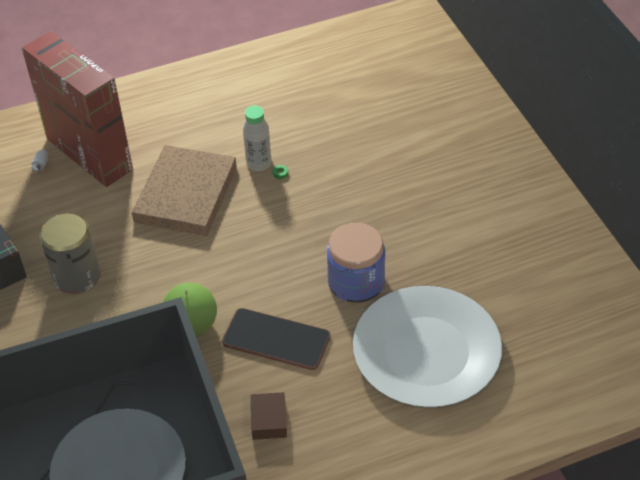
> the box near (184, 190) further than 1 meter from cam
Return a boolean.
True
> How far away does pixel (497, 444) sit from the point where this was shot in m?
1.67 meters
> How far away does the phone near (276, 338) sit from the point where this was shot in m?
1.78 meters
